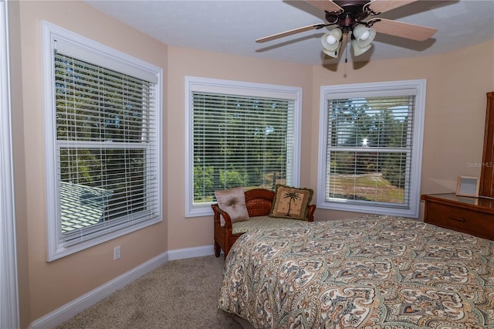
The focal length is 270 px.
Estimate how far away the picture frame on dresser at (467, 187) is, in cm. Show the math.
Opposite edges: (456, 186), (479, 186)
Physical span ≈ 25.0 cm
Span in the image = 479 - 456 = 23 px
Depth = focal length × physical span / span in the image = 270 × 25.0 / 23 = 293.5 cm
